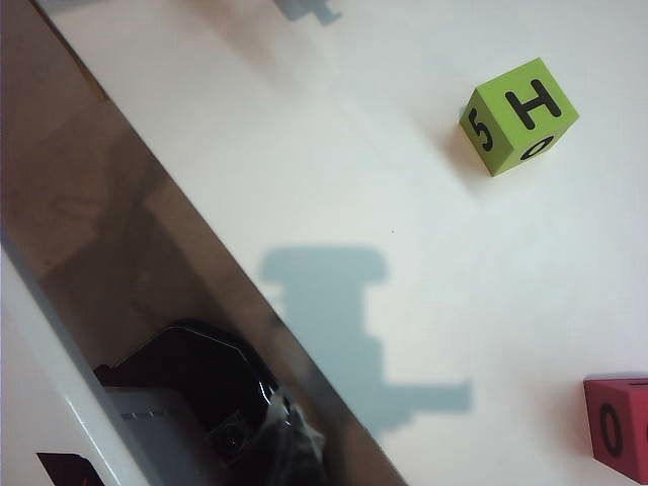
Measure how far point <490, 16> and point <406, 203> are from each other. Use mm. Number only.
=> 175
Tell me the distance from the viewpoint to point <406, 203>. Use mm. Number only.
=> 348
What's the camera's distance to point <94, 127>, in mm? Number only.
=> 1201
